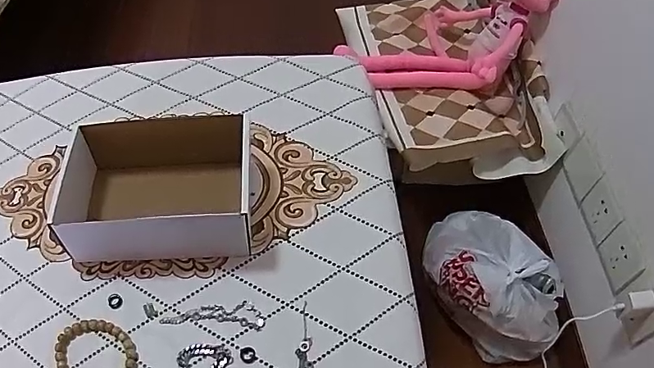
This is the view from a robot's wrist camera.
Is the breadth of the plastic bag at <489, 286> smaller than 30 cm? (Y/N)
Y

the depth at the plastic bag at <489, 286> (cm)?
~78.2 cm

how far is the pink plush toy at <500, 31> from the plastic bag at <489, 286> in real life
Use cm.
~48.8 cm

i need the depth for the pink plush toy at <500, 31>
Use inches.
~34.0 in

